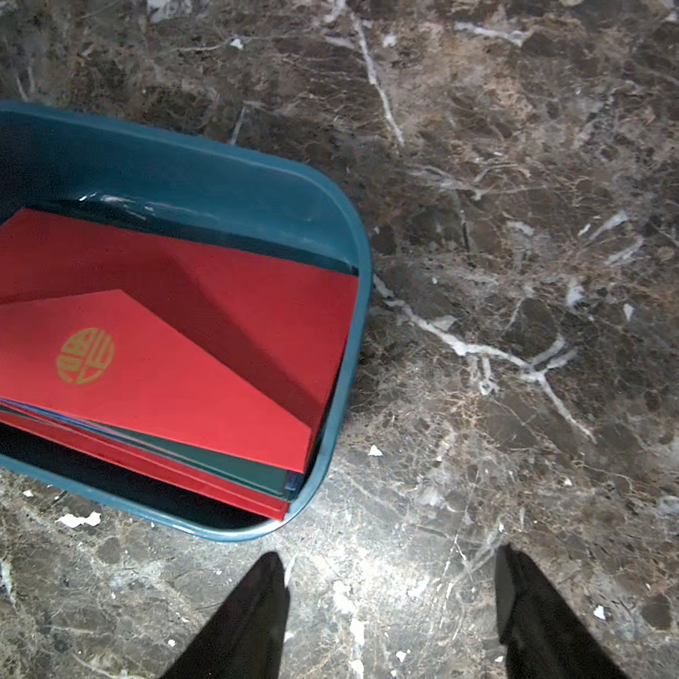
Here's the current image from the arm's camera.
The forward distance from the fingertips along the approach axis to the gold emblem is 0.090 m.
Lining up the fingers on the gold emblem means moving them 0.139 m left and 0.009 m up.
